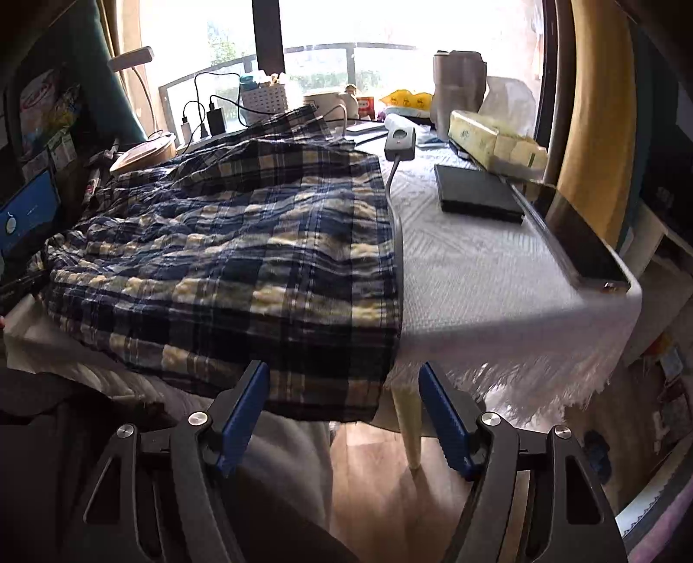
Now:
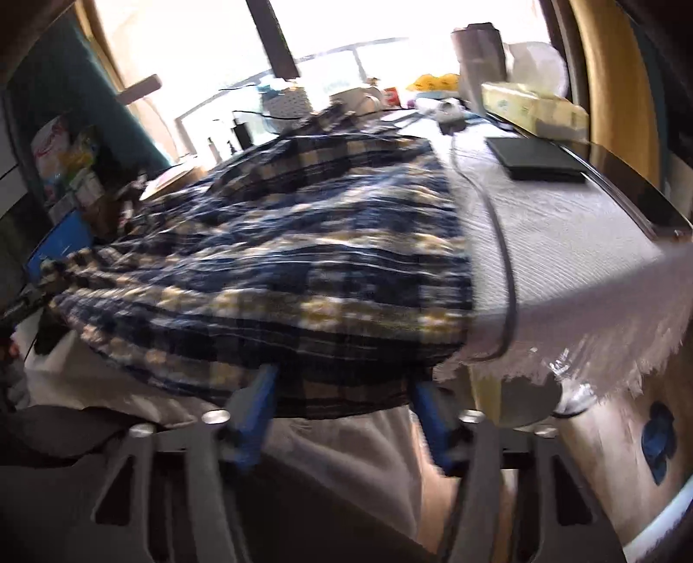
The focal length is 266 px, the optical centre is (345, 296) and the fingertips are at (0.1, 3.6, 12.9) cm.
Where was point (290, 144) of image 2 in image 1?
[251, 146]
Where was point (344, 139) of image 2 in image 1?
[301, 148]
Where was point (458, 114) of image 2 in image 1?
[408, 143]
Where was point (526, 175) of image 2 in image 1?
[460, 209]
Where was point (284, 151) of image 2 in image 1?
[244, 152]
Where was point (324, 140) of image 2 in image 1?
[282, 146]
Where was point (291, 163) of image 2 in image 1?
[248, 164]
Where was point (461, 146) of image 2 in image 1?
[409, 170]
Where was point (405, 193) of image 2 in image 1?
[347, 207]
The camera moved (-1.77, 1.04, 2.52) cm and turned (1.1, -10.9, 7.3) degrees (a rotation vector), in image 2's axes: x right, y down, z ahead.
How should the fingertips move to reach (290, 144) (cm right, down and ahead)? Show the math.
Match in image 1: (251, 146)
Lens distortion: large, but it has little effect on this depth
With the camera's turn undone = (251, 146) rotated by (-1.1, 10.9, -7.3) degrees = (289, 169)
Disparity in y = 169 - 144 = 25 px
Pixels from centre = 169 - 296 = -127 px
Depth = (focal length · move down - pixels from centre · move ahead) / disparity = (266 · 1.04 - (-127) · 2.52) / 25 = (276.64 - (-320.04)) / 25 = 596.68 / 25 = 23.9 cm
Right of the camera ≈ -5.6 cm
Down from the camera ≈ -15.8 cm
Offset = (right, down, depth) - fingertips = (-5.6, -15.8, 23.9) - (0.1, 3.6, 12.9) = (-5.7, -19.4, 11.0) cm
Would closing now pinch that exact spot? no
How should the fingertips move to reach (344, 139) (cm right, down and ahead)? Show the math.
Match in image 1: (301, 148)
Lens distortion: too large to triangulate
Depth ≈ 23.2 cm
Right of the camera ≈ -0.1 cm
Down from the camera ≈ -15.7 cm
Offset = (right, down, depth) - fingertips = (-0.1, -15.7, 23.2) - (0.1, 3.6, 12.9) = (-0.2, -19.3, 10.3) cm
Would closing now pinch that exact spot? no
